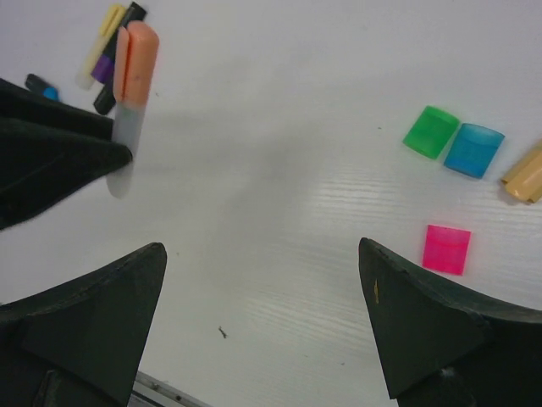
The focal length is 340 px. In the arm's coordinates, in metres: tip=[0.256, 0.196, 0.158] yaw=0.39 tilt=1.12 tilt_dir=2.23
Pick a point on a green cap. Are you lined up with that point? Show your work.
Green cap: pixel (435, 126)
Spot straight below the gripper: (347, 254)
Offset right in the picture ≈ 0.072 m
Offset up in the picture ≈ 0.085 m
Picture right, in the arm's axes = (cos(yaw), sin(yaw)) = (cos(0.39), sin(0.39)) = (0.925, 0.380)
Picture up, in the arm's axes = (-sin(yaw), cos(yaw)) = (-0.380, 0.925)
Move = offset right * picture right + offset up * picture up = 0.072 * (0.925, 0.380) + 0.085 * (-0.380, 0.925) = (0.034, 0.106) m
New position = tip + move = (0.256, 0.196) + (0.034, 0.106) = (0.290, 0.302) m
Length of the move = sqrt(0.034^2 + 0.106^2) = 0.111 m
Lined up (within 0.02 m)? 0.111 >= 0.02, so no
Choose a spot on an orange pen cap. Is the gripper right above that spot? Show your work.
Orange pen cap: pixel (138, 41)
Spot straight below the gripper: (347, 254)
Offset right in the picture ≈ -0.070 m
Offset up in the picture ≈ 0.120 m
Picture right, in the arm's axes = (cos(yaw), sin(yaw)) = (cos(0.39), sin(0.39)) = (0.925, 0.380)
Picture up, in the arm's axes = (-sin(yaw), cos(yaw)) = (-0.380, 0.925)
Move = offset right * picture right + offset up * picture up = -0.070 * (0.925, 0.380) + 0.120 * (-0.380, 0.925) = (-0.110, 0.084) m
New position = tip + move = (0.256, 0.196) + (-0.110, 0.084) = (0.146, 0.280) m
Length of the move = sqrt((-0.110)^2 + 0.084^2) = 0.138 m
Lined up (within 0.02 m)? 0.138 >= 0.02, so no
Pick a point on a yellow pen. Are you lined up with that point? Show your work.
Yellow pen: pixel (115, 13)
Spot straight below the gripper: (347, 254)
Offset right in the picture ≈ -0.259 m
Offset up in the picture ≈ 0.297 m
Picture right, in the arm's axes = (cos(yaw), sin(yaw)) = (cos(0.39), sin(0.39)) = (0.925, 0.380)
Picture up, in the arm's axes = (-sin(yaw), cos(yaw)) = (-0.380, 0.925)
Move = offset right * picture right + offset up * picture up = -0.259 * (0.925, 0.380) + 0.297 * (-0.380, 0.925) = (-0.352, 0.176) m
New position = tip + move = (0.256, 0.196) + (-0.352, 0.176) = (-0.096, 0.372) m
Length of the move = sqrt((-0.352)^2 + 0.176^2) = 0.394 m
Lined up (within 0.02 m)? 0.394 >= 0.02, so no
